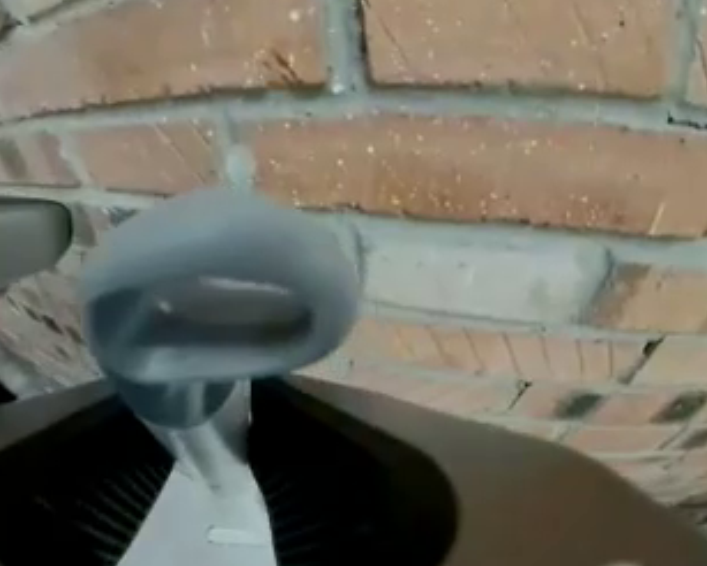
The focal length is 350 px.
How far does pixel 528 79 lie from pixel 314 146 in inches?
3.39

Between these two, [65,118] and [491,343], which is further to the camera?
[491,343]

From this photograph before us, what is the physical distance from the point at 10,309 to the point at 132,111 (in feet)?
2.055

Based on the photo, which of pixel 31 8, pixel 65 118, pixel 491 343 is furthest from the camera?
pixel 491 343

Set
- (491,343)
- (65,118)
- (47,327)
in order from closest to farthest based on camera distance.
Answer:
(65,118) < (491,343) < (47,327)

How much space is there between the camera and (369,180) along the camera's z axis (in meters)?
0.151

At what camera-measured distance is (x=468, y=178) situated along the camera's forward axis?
14.4 cm

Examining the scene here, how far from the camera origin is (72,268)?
266 millimetres

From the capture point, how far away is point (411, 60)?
111 mm

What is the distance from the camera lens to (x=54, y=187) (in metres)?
0.188

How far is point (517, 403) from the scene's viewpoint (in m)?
0.269

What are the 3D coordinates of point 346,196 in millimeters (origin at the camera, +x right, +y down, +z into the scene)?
(-2, -39, 158)

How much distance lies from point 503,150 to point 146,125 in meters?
0.165

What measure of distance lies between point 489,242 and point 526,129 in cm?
5.5

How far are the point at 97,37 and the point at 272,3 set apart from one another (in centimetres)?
9.2

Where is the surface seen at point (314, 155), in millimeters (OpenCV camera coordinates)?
(-15, -55, 145)

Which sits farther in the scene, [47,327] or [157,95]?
[47,327]

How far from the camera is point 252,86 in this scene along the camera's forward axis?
12.3cm

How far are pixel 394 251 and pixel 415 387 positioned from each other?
0.135 metres

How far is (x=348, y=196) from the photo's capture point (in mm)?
158

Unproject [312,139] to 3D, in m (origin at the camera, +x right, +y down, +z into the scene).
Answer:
(-0.015, -0.060, 0.139)

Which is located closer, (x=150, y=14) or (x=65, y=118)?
(x=150, y=14)

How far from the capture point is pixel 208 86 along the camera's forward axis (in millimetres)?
123
